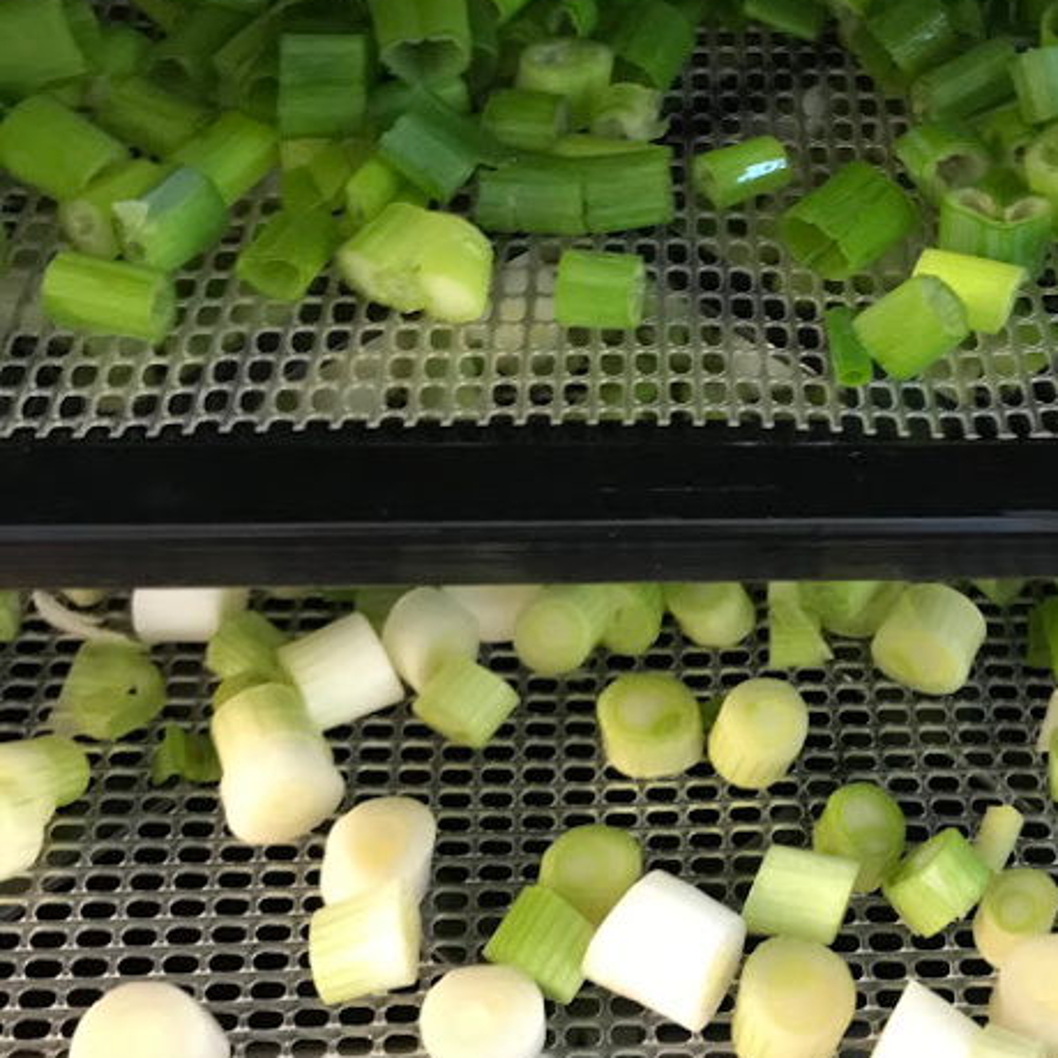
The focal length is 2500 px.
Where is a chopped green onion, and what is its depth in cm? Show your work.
Location: (542, 941)
Opposite edges: (519, 895), (572, 996)
Size in pixels = sqrt((572 - 519)^2 + (996 - 895)^2) = 114 px
Real size: about 1.1 cm
Depth = focal length * real size / size in pixels = 2500 * 1.1 / 114 = 24.1 cm
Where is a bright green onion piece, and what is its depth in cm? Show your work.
Location: (847, 222)
Opposite edges: (789, 252), (902, 194)
Size in pixels = sqrt((902 - 789)^2 + (252 - 194)^2) = 127 px
Real size: about 1.1 cm
Depth = focal length * real size / size in pixels = 2500 * 1.1 / 127 = 21.7 cm
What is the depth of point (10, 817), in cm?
23.8
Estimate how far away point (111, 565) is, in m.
0.206
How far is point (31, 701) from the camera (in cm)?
25.5
